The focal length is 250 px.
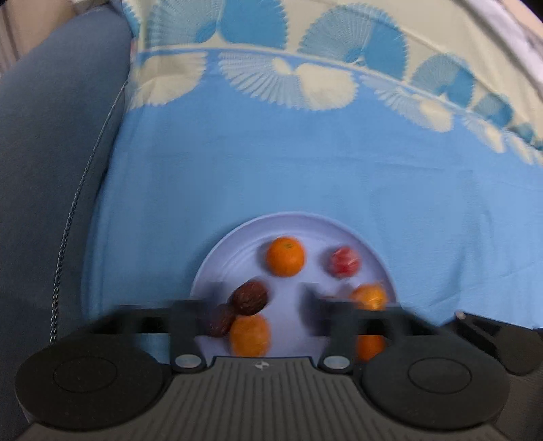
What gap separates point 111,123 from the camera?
285mm

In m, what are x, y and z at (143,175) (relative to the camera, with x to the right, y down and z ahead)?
(-0.144, -0.061, 0.272)

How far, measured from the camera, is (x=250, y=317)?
19.1 cm

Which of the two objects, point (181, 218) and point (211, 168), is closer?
point (181, 218)

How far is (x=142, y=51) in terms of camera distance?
0.333m

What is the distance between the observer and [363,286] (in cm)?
21.9

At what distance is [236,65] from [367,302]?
0.438 metres

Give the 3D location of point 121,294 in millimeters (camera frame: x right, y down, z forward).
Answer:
(-134, 64, 204)

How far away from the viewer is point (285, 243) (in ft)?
0.748

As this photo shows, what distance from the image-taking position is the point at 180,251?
23.8cm

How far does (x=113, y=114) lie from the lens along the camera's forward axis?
0.288m

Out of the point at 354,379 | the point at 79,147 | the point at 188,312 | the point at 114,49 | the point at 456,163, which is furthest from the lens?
the point at 456,163

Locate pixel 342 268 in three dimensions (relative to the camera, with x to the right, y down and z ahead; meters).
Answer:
(0.075, 0.041, 0.234)

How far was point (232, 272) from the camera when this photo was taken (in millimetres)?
228

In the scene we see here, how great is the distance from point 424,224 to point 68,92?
0.469 m

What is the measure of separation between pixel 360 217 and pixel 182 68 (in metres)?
0.393

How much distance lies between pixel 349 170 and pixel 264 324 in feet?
0.776

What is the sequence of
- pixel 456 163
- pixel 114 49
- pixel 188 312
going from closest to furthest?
pixel 188 312 < pixel 114 49 < pixel 456 163

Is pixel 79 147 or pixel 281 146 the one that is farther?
pixel 281 146

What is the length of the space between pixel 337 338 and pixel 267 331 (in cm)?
12.7

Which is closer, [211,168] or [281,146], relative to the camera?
[211,168]

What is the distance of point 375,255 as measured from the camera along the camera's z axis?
0.787 ft

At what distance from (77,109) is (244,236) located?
23.5 centimetres
